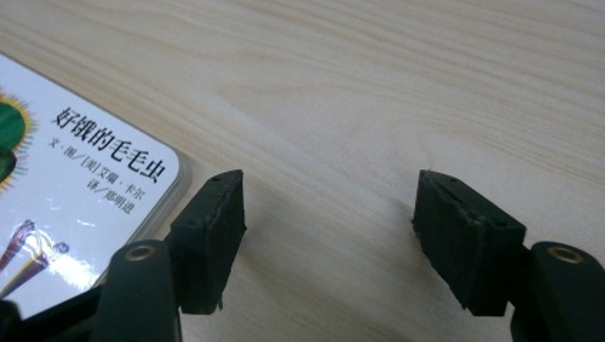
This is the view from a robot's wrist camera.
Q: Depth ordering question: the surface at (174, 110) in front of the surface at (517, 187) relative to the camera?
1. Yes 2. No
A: 2
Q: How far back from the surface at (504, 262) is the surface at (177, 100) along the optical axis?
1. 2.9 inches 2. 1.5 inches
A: 1
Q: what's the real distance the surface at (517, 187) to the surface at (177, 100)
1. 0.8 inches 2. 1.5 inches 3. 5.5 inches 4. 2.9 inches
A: 3
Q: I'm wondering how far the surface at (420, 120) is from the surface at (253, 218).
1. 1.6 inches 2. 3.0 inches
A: 2
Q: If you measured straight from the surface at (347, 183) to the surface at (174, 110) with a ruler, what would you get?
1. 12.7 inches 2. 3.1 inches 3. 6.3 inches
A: 2
